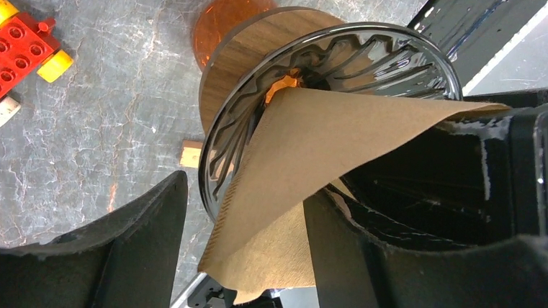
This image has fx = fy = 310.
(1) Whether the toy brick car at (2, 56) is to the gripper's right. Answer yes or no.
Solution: no
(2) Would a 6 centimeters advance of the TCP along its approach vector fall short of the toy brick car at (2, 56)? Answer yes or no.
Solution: yes
